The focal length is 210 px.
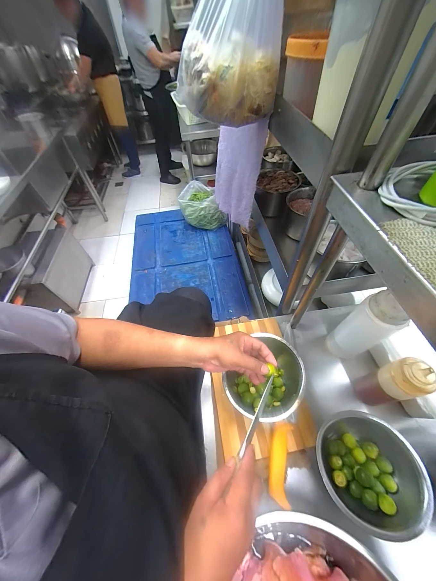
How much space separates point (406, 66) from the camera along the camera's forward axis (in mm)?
215

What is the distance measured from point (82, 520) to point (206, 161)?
6.553 feet

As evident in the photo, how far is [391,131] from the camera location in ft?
0.707

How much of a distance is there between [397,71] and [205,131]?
1.547 metres

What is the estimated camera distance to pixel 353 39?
0.252 meters

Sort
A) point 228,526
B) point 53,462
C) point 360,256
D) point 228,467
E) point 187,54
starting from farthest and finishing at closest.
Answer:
1. point 360,256
2. point 187,54
3. point 228,467
4. point 228,526
5. point 53,462

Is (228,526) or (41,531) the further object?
(228,526)

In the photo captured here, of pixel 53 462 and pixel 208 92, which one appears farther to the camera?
pixel 208 92

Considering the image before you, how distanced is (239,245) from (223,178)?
0.594 metres

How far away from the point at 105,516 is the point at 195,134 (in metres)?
1.768

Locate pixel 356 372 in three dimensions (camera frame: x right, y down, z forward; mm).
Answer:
(354, 209, 534)

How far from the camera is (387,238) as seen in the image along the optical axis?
211 millimetres

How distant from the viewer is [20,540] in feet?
0.465

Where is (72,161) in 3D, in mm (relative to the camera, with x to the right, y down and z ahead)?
(-1269, -1131, 1818)

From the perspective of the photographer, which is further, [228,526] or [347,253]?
[347,253]

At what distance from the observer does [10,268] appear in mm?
1191

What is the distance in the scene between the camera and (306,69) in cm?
37.9

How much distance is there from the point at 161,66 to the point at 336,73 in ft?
8.181

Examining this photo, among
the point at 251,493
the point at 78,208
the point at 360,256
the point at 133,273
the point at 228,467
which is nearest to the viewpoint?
the point at 251,493

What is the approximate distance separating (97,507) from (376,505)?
472mm

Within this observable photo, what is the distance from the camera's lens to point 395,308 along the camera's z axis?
36.3 centimetres

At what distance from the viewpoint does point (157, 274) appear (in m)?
1.103

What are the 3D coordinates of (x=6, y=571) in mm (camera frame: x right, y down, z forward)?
(-132, 176, 130)
